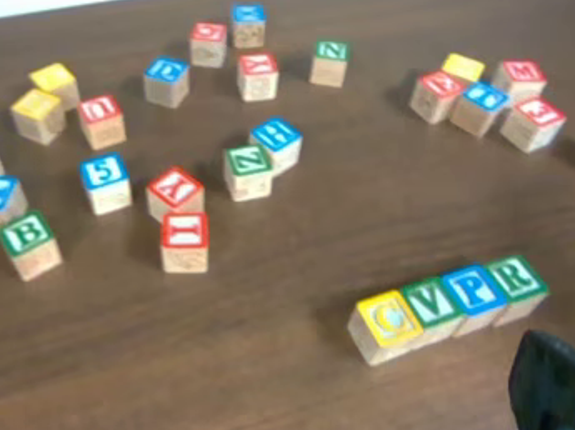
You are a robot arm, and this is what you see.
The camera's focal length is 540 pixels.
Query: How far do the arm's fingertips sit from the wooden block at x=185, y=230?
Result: 11 inches.
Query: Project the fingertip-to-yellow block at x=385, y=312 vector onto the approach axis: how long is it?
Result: 8 inches.
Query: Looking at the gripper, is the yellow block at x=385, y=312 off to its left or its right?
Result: Right.
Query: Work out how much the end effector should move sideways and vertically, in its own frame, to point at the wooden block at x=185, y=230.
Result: Left by 1 inch, down by 5 inches.
